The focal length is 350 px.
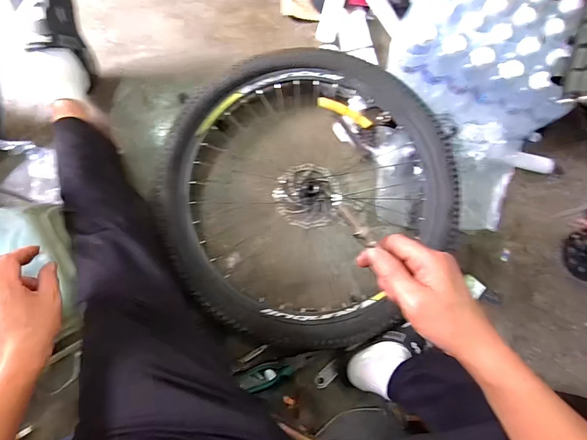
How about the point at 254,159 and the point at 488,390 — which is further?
the point at 254,159

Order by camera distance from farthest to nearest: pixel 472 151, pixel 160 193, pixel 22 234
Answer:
pixel 472 151 → pixel 160 193 → pixel 22 234

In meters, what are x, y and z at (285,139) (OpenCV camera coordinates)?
(-0.019, -0.187, 0.807)

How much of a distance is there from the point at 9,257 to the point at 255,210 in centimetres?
45.2

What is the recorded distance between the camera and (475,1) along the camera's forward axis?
74.1 centimetres

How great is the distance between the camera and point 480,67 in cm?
68.7

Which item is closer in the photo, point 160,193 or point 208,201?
point 160,193

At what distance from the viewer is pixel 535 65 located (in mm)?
688

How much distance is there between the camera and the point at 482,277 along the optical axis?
0.852 m

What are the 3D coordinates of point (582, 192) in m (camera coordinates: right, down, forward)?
(0.648, -0.062, 0.778)

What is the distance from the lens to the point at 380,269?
0.336 metres

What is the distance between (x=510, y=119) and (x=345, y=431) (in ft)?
2.490

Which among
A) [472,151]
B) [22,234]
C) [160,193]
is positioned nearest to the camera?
[22,234]

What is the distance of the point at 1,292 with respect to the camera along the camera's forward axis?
0.392 metres

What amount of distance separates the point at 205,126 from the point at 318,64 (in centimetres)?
28.7

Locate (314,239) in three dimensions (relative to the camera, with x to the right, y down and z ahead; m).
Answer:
(0.049, 0.046, 0.806)

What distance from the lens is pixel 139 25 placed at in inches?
33.93

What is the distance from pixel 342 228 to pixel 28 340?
0.584m

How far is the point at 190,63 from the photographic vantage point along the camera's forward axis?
85.5 centimetres

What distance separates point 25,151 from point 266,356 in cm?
68.8

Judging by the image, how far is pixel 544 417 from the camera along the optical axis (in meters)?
0.283

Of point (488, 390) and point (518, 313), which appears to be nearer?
point (488, 390)

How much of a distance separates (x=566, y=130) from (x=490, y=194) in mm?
244
